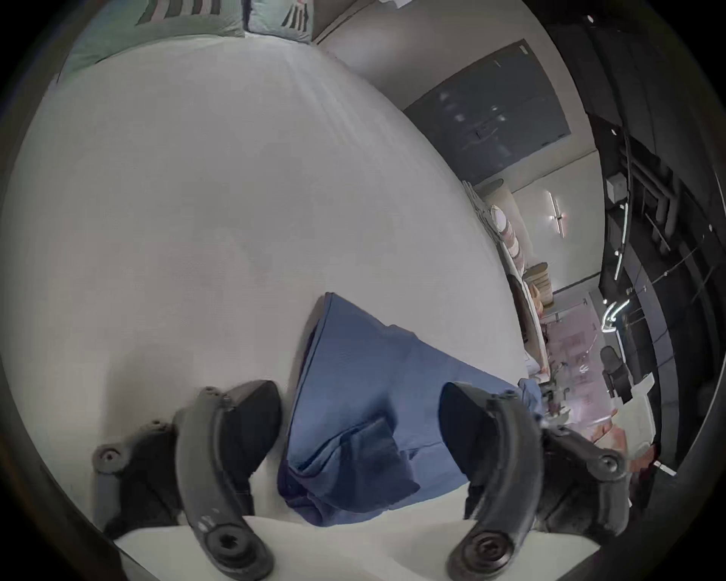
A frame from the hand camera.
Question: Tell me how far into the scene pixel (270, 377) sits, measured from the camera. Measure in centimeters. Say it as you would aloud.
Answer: Eleven centimetres.

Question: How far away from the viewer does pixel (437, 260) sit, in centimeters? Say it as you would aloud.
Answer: Thirty-five centimetres.

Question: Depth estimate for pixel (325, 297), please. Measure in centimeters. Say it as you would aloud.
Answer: Sixteen centimetres.

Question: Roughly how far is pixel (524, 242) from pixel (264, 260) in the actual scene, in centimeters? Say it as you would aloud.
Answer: Three hundred ninety-nine centimetres.

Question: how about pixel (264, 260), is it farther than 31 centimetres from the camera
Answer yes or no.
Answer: No.

